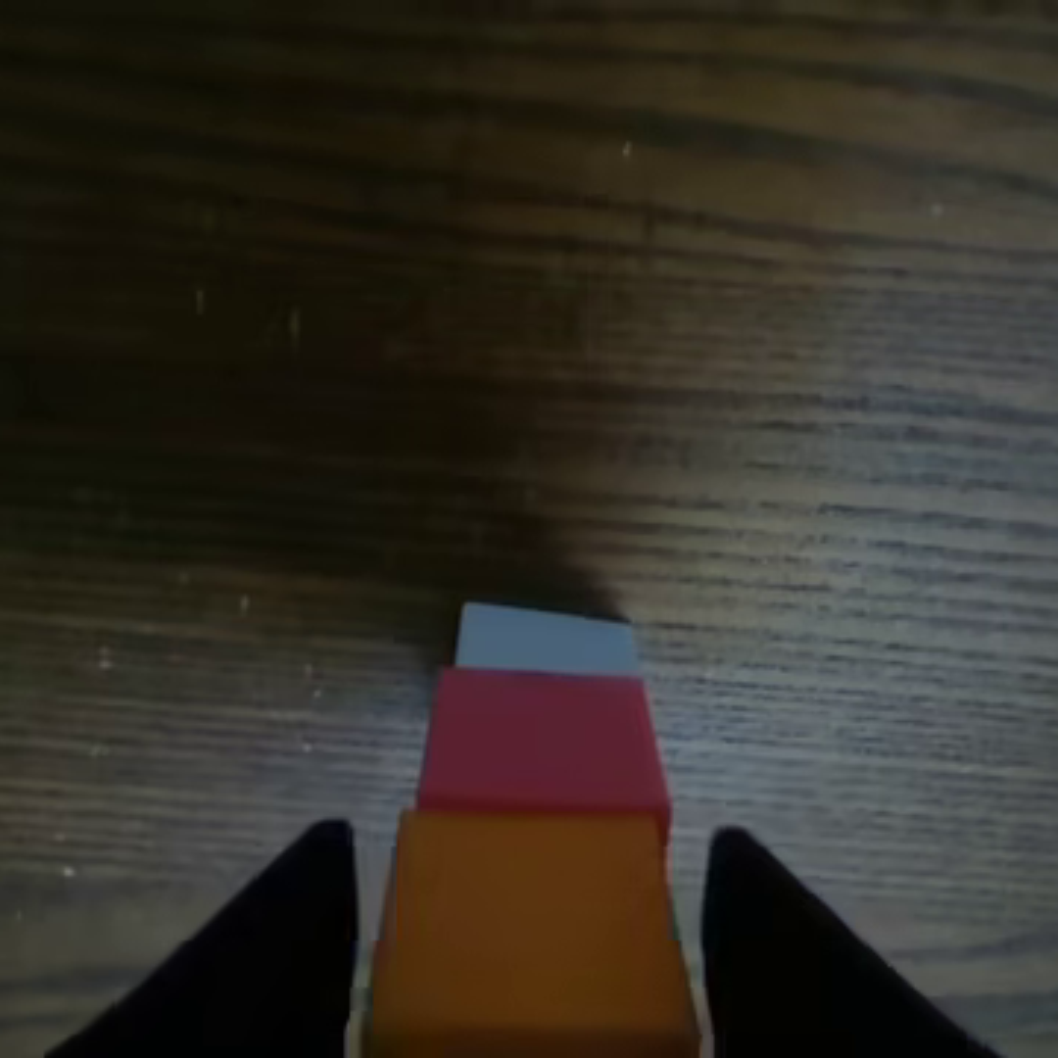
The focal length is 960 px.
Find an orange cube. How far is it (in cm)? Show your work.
Position in the image: (527, 953)
Edge pixels: (383, 934), (674, 934)
Size in the image = 674 - 383 = 291 px
Real size ≈ 2.4 cm
Depth = focal length * real size / size in the image = 960 * 2.4 / 291 = 7.9 cm
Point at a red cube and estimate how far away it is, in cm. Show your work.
Position in the image: (542, 739)
Edge pixels: (429, 730), (659, 761)
Size in the image = sqrt((659 - 429)^2 + (761 - 730)^2) = 232 px
Real size ≈ 2.5 cm
Depth = focal length * real size / size in the image = 960 * 2.5 / 232 = 10.3 cm
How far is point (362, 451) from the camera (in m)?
0.136
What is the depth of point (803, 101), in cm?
12.2
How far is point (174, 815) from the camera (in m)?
0.156
